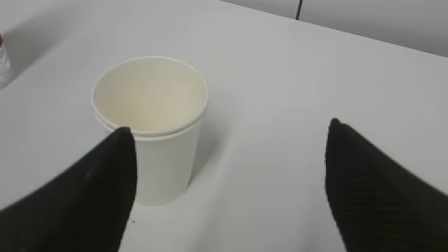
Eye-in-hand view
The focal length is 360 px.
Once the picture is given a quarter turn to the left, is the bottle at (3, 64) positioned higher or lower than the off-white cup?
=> lower
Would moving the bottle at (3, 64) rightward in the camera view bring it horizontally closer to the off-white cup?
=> yes
